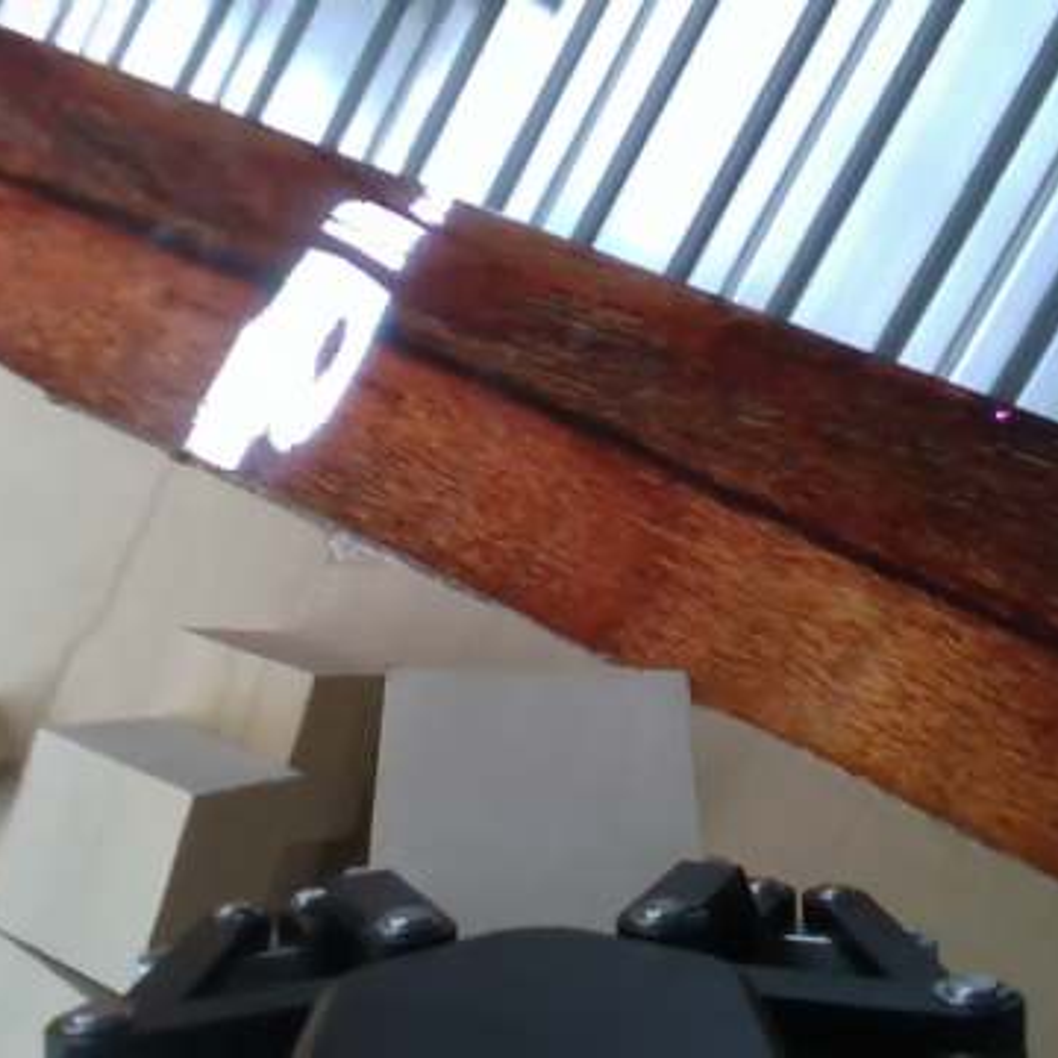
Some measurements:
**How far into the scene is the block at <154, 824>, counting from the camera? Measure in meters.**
Roughly 0.378 m.

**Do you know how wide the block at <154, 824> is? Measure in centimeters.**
Around 7.4 cm across.

